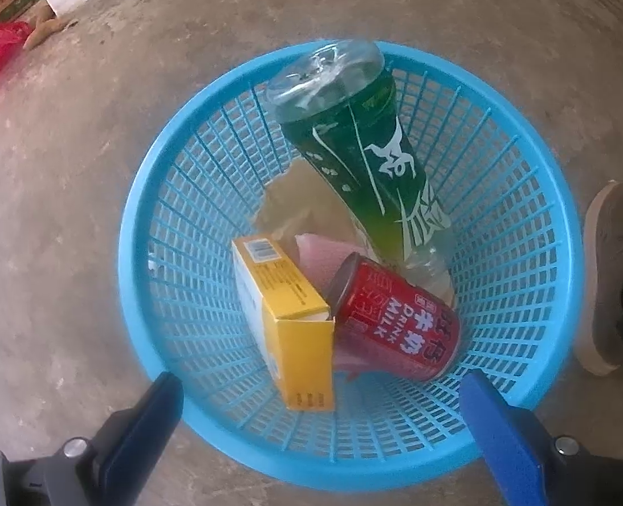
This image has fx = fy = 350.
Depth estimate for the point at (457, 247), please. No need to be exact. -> 28 centimeters.
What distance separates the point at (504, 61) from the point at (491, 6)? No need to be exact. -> 19 centimeters.
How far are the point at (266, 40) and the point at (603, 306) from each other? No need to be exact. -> 61 centimeters.
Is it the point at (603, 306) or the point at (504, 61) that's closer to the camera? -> The point at (603, 306).
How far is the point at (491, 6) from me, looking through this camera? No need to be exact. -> 52 centimeters.
